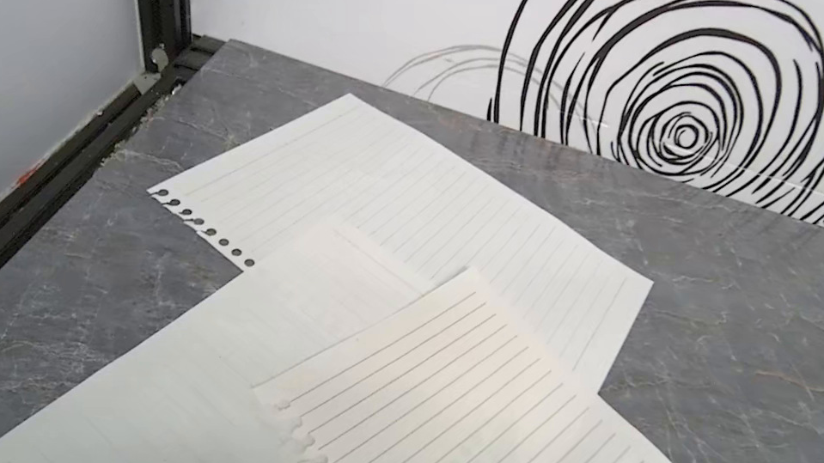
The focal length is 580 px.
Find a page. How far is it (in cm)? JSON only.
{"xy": [348, 164], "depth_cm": 37.5}
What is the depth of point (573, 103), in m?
0.48
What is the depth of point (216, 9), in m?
0.48
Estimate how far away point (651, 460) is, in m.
0.27
